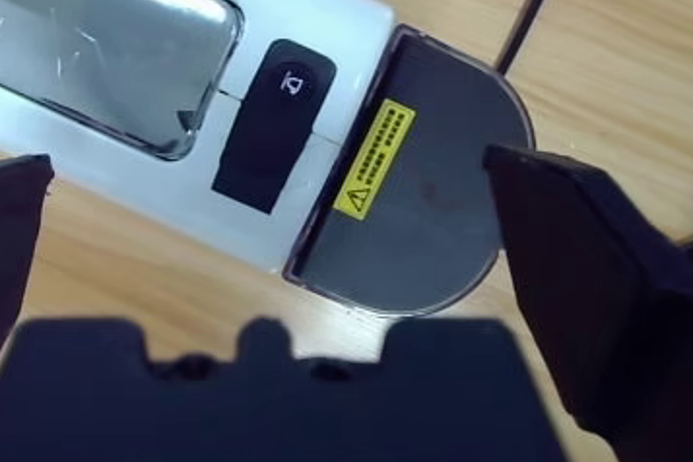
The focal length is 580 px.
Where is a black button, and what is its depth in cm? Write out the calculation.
Location: (276, 123)
Edge pixels: (235, 198), (310, 49)
Apparent span = √((310 − 235)² + (198 − 49)²) = 167 px
True span ≈ 4.8 cm
Depth = focal length × true span ÷ apparent span = 580 × 4.8 ÷ 167 = 16.7 cm
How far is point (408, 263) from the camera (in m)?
0.216
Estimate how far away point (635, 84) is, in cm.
36.5
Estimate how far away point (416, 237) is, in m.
0.215
